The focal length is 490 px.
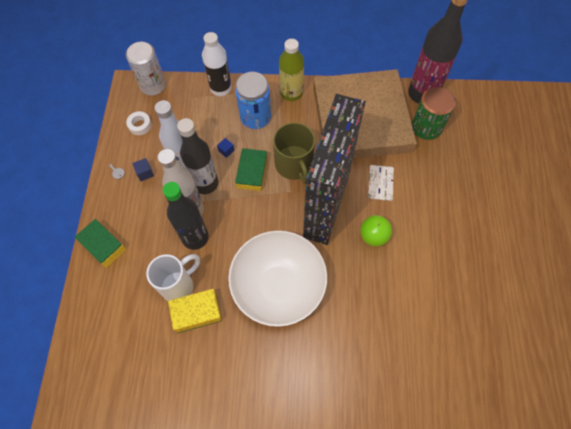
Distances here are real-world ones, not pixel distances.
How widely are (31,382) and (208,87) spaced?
1125mm

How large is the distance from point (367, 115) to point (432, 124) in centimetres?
14.7

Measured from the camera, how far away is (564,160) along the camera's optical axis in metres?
1.13

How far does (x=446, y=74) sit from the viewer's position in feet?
3.65

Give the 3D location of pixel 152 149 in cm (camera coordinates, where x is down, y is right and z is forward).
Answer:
(-15.5, -31.6, 115.8)

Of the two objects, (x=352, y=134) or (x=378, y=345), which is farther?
(x=378, y=345)

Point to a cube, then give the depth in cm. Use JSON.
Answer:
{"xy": [225, 147], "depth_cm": 112.4}

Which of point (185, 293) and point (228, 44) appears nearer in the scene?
point (185, 293)

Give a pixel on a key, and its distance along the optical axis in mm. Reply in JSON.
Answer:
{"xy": [117, 172], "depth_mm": 1129}

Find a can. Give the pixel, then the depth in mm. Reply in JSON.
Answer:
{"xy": [433, 113], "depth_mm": 1062}

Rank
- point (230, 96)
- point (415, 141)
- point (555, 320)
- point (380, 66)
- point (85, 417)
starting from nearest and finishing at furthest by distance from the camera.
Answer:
point (85, 417)
point (555, 320)
point (415, 141)
point (230, 96)
point (380, 66)

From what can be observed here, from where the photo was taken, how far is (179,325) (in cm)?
95.1

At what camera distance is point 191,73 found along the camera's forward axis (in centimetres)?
124.8

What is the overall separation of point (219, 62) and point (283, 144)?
0.23 m

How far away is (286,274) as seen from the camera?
3.363 ft

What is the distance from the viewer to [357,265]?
103.5 centimetres

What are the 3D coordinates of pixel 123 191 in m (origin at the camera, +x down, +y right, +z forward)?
(-0.053, -0.369, 1.113)

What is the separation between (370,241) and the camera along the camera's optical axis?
1014mm

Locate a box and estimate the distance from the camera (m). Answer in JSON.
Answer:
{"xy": [331, 167], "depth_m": 0.816}

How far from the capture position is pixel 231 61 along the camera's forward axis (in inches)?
82.76

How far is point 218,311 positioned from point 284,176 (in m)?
0.34
